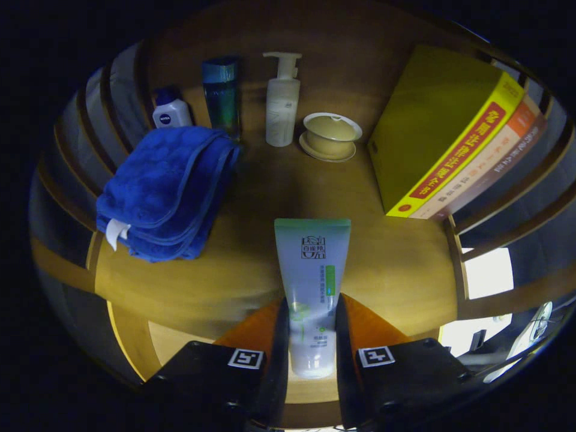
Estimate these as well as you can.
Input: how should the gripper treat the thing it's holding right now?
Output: Keep the grip light, since it's a soft squeeze tube and hard pressure could push the contents out.
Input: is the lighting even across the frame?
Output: No, the middle is lit but the edges fall off to black, with a bright patch at lower right.
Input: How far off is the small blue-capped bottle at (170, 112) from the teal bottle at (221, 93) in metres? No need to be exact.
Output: 0.10
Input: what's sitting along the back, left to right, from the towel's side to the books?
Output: Two capped bottles, a pump bottle, a lidded cup on a saucer
